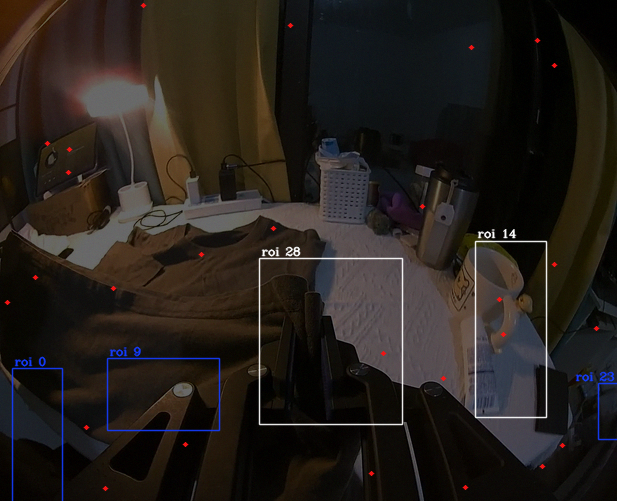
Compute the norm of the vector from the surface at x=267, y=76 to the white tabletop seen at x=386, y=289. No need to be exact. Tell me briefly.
Approximately 43 cm.
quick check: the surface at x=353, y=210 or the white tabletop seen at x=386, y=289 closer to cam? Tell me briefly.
the white tabletop seen at x=386, y=289
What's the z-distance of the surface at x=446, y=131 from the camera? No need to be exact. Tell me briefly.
56 cm.
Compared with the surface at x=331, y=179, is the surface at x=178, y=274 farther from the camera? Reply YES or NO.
NO
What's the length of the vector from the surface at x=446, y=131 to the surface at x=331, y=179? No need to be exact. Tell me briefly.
47 cm
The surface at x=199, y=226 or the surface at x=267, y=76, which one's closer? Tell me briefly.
The surface at x=267, y=76, I think.
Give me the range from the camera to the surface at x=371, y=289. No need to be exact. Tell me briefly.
33 cm.
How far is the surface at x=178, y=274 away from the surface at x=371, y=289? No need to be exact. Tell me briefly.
approx 30 cm
